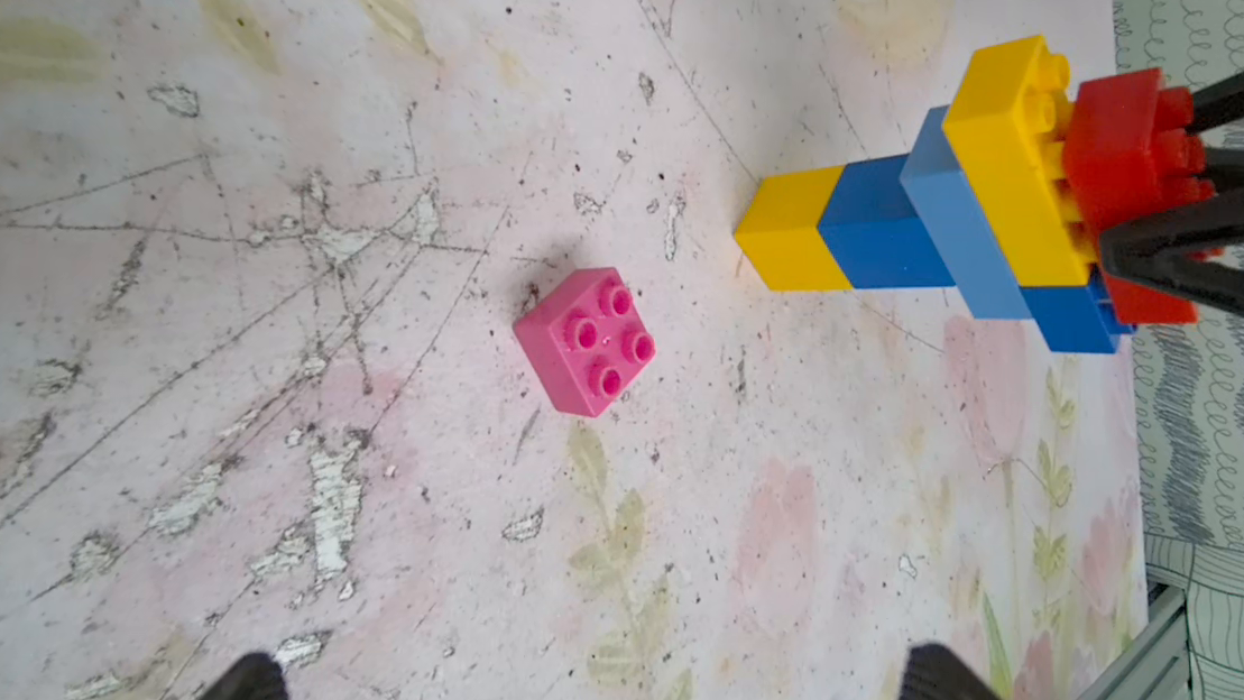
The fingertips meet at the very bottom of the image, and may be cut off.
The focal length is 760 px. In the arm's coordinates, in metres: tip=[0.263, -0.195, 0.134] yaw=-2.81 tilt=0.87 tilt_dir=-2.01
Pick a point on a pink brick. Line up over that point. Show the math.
Pink brick: pixel (587, 341)
Where the gripper would land: (285, 531)
Error right in the picture ≈ 0.078 m
Error up in the picture ≈ 0.044 m
Picture right, in the arm's axes = (cos(yaw), sin(yaw)) = (cos(-2.81), sin(-2.81)) = (-0.946, -0.326)
Picture up, in the arm's axes = (-sin(yaw), cos(yaw)) = (0.326, -0.946)
Move = error right * picture right + error up * picture up = 0.078 * (-0.946, -0.326) + 0.044 * (0.326, -0.946) = (-0.059, -0.067) m
Target = tip + move = (0.263, -0.195) + (-0.059, -0.067) = (0.204, -0.262) m
Distance to move = sqrt((-0.059)^2 + (-0.067)^2) = 0.089 m
Lined up before the move (within 0.02 m)? 0.089 >= 0.02, so no
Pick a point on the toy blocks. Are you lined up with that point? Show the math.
Toy blocks: pixel (930, 217)
Where the gripper would land: (285, 531)
Error right in the picture ≈ 0.168 m
Error up in the picture ≈ 0.080 m
Picture right, in the arm's axes = (cos(yaw), sin(yaw)) = (cos(-2.81), sin(-2.81)) = (-0.946, -0.326)
Picture up, in the arm's axes = (-sin(yaw), cos(yaw)) = (0.326, -0.946)
Move = error right * picture right + error up * picture up = 0.168 * (-0.946, -0.326) + 0.080 * (0.326, -0.946) = (-0.133, -0.130) m
Target = tip + move = (0.263, -0.195) + (-0.133, -0.130) = (0.130, -0.325) m
Distance to move = sqrt((-0.133)^2 + (-0.130)^2) = 0.186 m
Lined up (within 0.02 m)? 0.186 >= 0.02, so no
